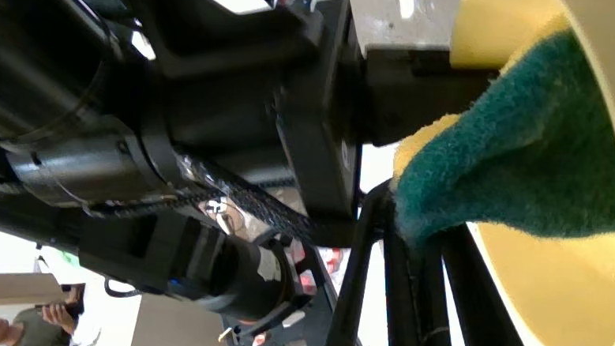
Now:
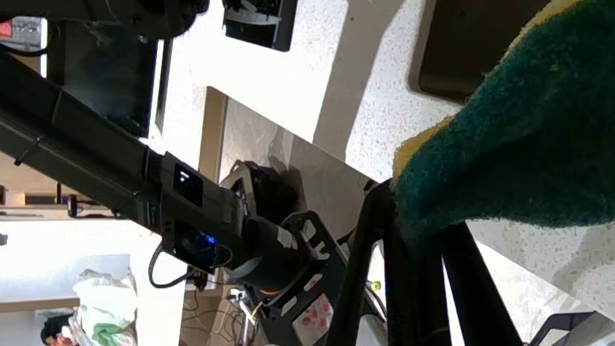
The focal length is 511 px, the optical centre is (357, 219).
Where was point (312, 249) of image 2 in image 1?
[296, 279]
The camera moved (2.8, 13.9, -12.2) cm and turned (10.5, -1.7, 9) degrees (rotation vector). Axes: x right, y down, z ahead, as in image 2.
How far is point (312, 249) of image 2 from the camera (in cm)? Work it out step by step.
Match in image 1: (296, 279)
Lens distortion: small
With the camera's turn undone = (296, 279) rotated by (-10.5, 1.7, -9) degrees = (327, 385)
Parallax in y = 385 - 249 = 136 px
Pixels from centre = 385 - 219 = 166 px
Depth = (focal length * move down - pixels from centre * move ahead) / parallax = (511 * 13.9 - 166 * (-12.2)) / 136 = (7102.9 - (-2025.2)) / 136 = 9128.1 / 136 = 67.1 cm
